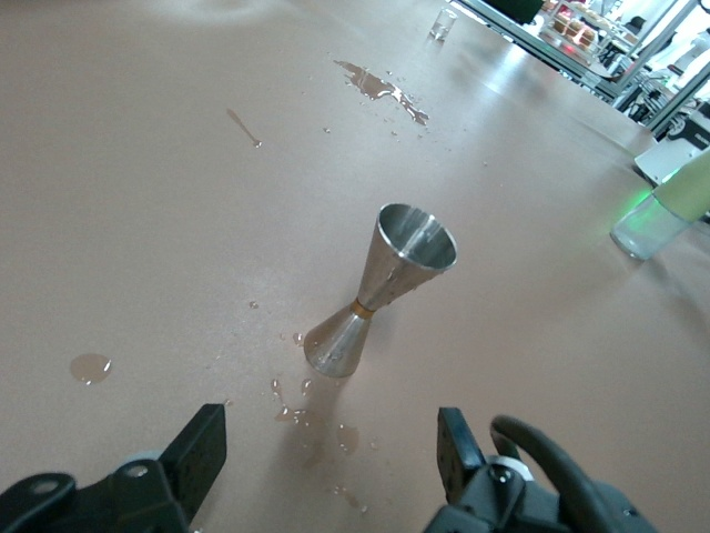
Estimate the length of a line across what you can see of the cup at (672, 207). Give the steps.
Actual span ≈ 6.9 cm
Edges: (656, 189), (688, 226)
Span in the image = √((688 - 656)² + (226 - 189)²) = 49 px
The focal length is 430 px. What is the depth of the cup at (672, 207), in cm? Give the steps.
Distance = focal length · actual span / span in the image = 430 · 6.9 / 49 = 60.6 cm
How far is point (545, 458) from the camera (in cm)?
10.9
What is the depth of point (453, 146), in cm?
64.9
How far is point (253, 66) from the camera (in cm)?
53.3
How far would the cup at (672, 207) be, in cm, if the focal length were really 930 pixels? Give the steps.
Distance = focal length · actual span / span in the image = 930 · 6.9 / 49 = 131.0 cm
